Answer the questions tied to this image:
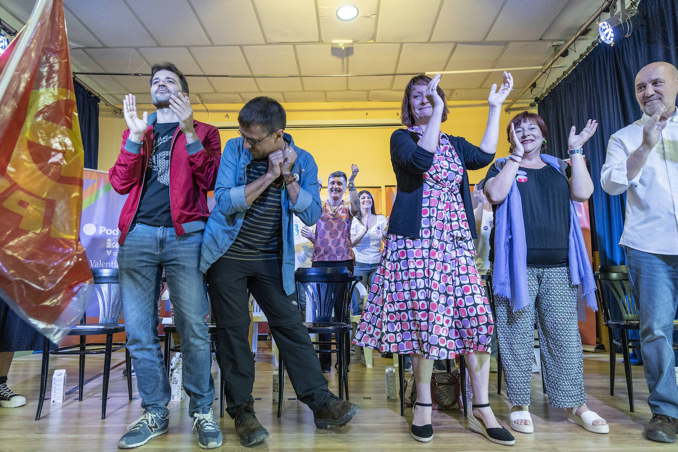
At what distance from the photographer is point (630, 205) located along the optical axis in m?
2.25

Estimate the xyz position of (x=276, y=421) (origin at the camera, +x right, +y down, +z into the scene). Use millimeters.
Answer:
(-329, 1024, 2314)

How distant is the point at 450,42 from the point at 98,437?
5.64 metres

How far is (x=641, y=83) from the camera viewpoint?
7.18ft

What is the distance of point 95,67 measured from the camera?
6.32 metres

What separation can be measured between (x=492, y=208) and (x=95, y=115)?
22.7ft

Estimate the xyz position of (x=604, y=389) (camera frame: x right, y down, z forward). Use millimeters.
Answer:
(1807, 1112, 3008)

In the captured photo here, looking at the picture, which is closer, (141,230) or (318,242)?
(141,230)

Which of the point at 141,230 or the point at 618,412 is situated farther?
the point at 618,412

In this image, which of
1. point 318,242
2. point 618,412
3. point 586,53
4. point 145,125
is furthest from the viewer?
point 586,53

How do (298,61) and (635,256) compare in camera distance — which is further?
(298,61)

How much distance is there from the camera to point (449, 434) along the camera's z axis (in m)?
2.05

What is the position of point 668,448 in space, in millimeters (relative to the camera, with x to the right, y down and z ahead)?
(1365, 923, 1833)

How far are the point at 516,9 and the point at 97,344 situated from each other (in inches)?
208

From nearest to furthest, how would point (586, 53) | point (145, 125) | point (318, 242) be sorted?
1. point (145, 125)
2. point (318, 242)
3. point (586, 53)

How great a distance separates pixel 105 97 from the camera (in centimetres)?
739

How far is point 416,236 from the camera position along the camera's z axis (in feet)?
6.57

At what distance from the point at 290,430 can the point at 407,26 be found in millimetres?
4826

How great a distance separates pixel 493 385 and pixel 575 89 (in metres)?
4.61

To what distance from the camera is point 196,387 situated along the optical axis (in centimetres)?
199

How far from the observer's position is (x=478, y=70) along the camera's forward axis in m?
6.44

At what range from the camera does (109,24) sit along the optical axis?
5258mm

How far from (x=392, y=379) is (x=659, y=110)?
79.3 inches
